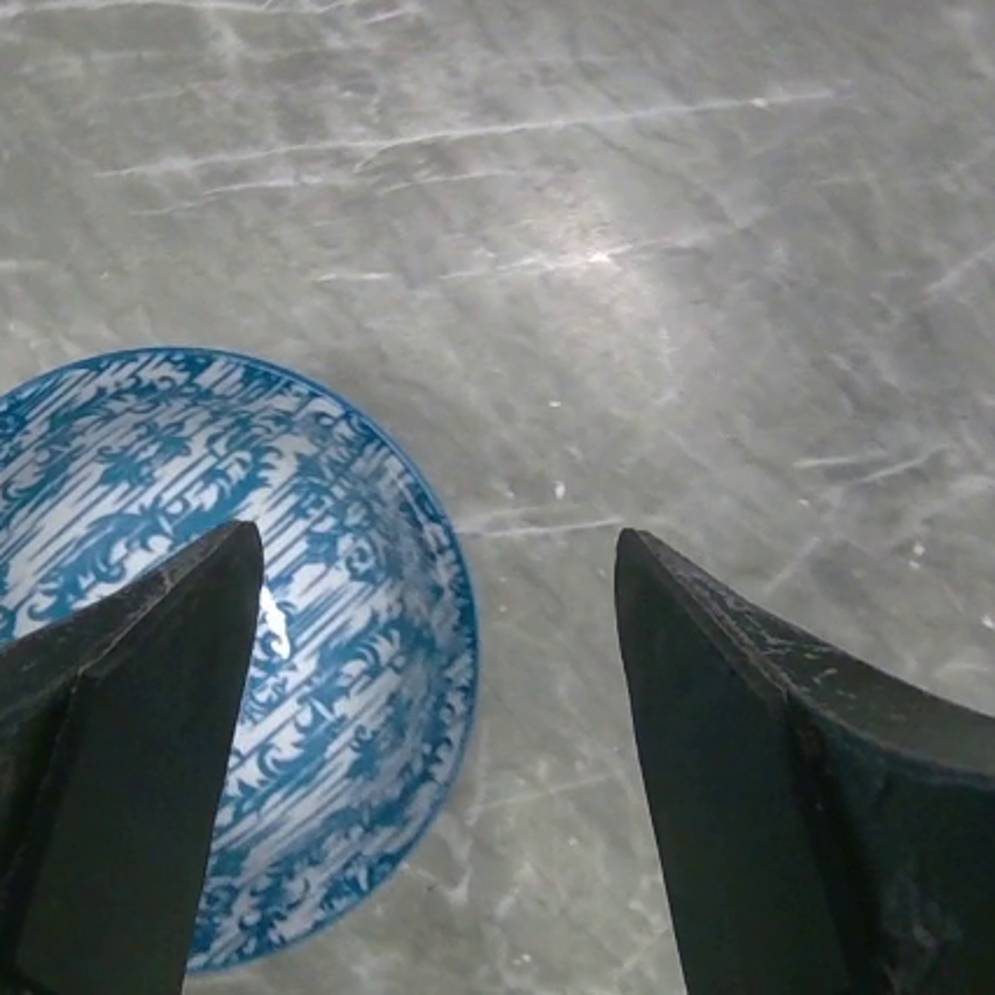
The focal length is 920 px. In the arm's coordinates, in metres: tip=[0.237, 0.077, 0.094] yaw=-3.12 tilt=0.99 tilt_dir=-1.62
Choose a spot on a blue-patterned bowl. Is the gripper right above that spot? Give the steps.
Blue-patterned bowl: at (110, 458)
Spot straight below the gripper: (437, 554)
Gap right in the picture ≈ -0.071 m
Gap up in the picture ≈ 0.021 m
Picture right, in the arm's axes = (cos(yaw), sin(yaw)) = (cos(-3.12), sin(-3.12)) = (-1.000, -0.022)
Picture up, in the arm's axes = (-sin(yaw), cos(yaw)) = (0.022, -1.000)
Move = gap right × picture right + gap up × picture up = -0.071 × (-1.000, -0.022) + 0.021 × (0.022, -1.000) = (0.071, -0.019) m
Goal = tip + move = (0.237, 0.077) + (0.071, -0.019) = (0.308, 0.058) m
Distance to move = √(0.071² + (-0.019)²) = 0.073 m
Lined up (within 0.02 m)? 0.073 ≥ 0.02, so no
